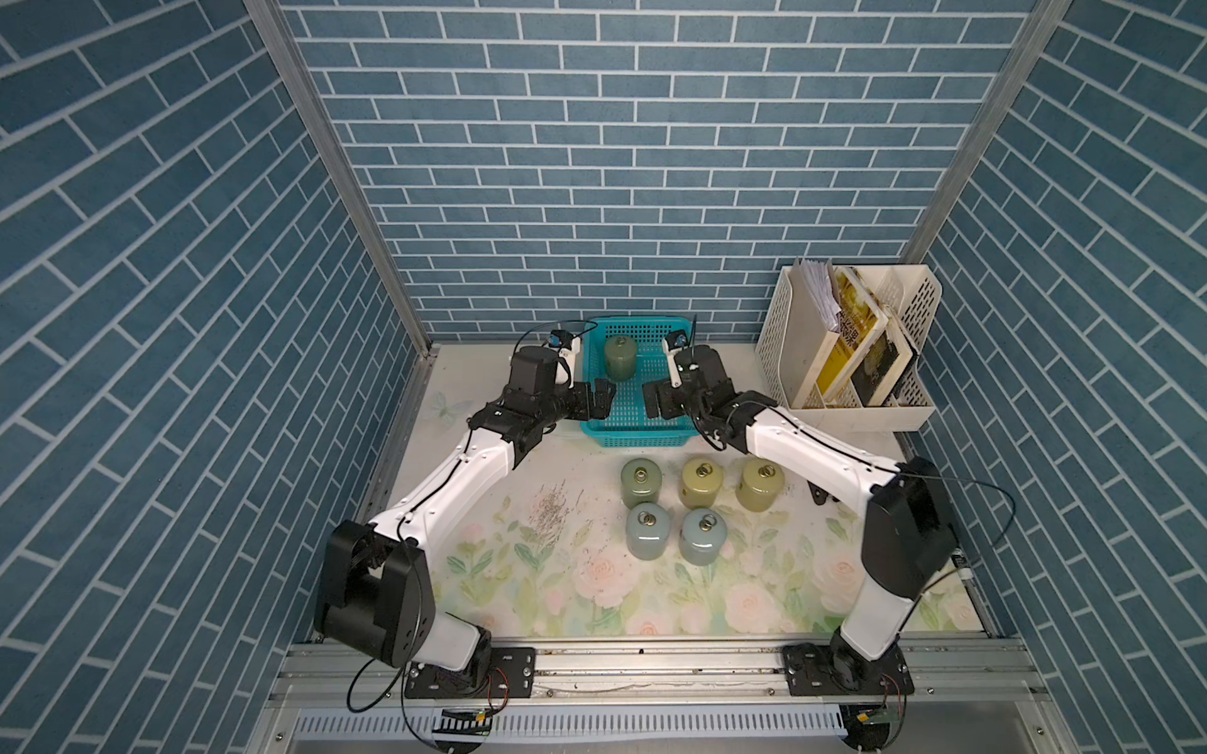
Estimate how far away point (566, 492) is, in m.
0.962
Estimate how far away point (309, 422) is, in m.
0.824
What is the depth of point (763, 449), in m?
0.608
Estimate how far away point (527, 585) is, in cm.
84.7
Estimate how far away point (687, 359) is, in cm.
67.7
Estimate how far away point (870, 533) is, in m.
0.488
